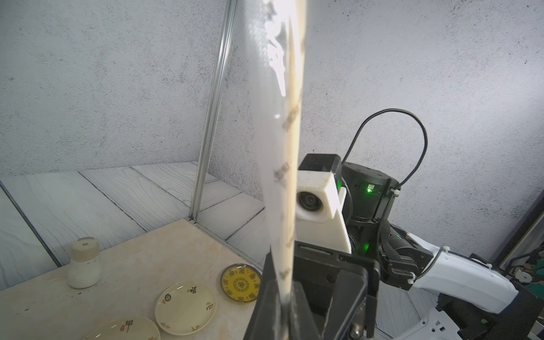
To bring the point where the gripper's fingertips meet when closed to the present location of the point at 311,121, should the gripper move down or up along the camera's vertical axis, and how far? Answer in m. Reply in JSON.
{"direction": "up", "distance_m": 0.236}

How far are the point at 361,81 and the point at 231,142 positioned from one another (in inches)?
20.14

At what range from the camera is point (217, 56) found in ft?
2.32

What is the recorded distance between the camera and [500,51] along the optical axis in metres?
0.44

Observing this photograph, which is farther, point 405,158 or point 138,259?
point 138,259

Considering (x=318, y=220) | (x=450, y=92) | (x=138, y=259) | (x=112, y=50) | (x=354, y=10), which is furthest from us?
(x=138, y=259)

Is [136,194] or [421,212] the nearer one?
[421,212]

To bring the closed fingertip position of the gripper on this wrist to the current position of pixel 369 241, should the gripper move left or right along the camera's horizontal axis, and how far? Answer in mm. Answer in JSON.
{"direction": "right", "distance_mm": 113}

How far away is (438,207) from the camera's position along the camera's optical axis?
21.21 inches

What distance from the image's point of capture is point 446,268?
0.27 m

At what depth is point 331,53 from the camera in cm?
58.7

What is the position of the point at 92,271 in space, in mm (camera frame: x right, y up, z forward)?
(-470, -214, 478)

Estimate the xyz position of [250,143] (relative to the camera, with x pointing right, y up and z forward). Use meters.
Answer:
(-0.109, 0.134, 0.750)

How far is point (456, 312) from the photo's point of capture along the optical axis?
12.46 inches

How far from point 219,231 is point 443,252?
2.509 ft

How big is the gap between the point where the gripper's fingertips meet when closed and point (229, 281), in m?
0.61

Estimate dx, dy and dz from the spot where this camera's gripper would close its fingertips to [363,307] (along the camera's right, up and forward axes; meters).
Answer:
(0.065, -0.040, 0.050)

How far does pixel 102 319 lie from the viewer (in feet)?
1.43

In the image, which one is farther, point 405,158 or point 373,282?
point 405,158

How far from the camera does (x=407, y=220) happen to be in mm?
575

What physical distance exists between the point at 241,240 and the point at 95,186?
0.50m

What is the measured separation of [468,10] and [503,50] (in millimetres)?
118

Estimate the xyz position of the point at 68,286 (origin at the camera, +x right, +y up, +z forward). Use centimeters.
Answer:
(-52.5, -24.6, 47.1)

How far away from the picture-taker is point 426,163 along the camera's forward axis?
0.53m

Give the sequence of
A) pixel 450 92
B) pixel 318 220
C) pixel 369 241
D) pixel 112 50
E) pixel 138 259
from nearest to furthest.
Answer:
pixel 318 220
pixel 369 241
pixel 112 50
pixel 450 92
pixel 138 259

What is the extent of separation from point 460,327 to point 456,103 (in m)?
0.48

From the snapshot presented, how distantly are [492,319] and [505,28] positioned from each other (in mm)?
577
